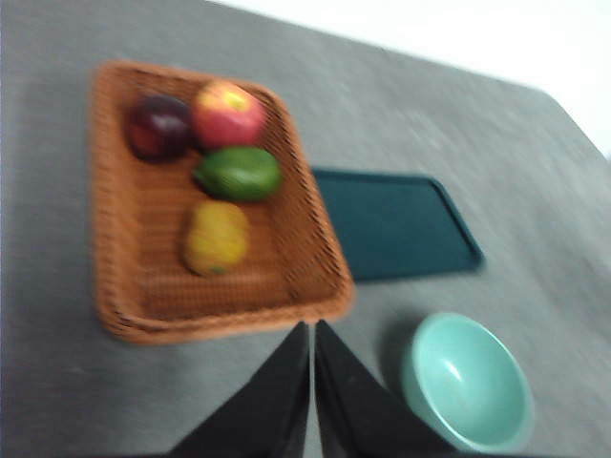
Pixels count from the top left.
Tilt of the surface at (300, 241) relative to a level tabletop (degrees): 66 degrees
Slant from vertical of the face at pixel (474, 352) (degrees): 19 degrees
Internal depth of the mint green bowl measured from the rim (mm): 54 millimeters
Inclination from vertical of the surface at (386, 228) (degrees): 90 degrees
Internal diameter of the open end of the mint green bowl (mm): 109 millimeters
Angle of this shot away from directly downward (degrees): 45 degrees
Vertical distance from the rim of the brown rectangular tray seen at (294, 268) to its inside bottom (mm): 53 millimeters
